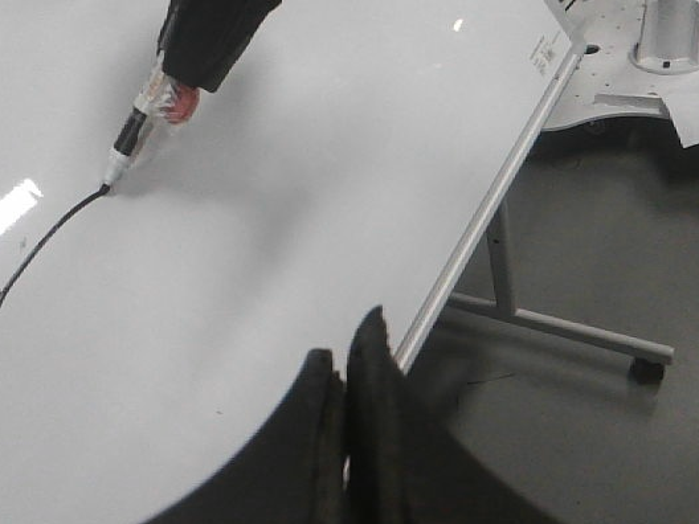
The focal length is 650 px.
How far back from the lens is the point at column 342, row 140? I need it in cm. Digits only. 50.9
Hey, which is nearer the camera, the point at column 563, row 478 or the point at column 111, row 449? point at column 111, row 449
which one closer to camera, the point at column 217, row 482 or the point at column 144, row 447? point at column 217, row 482
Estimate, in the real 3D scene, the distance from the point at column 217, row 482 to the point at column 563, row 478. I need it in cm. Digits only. 122.6
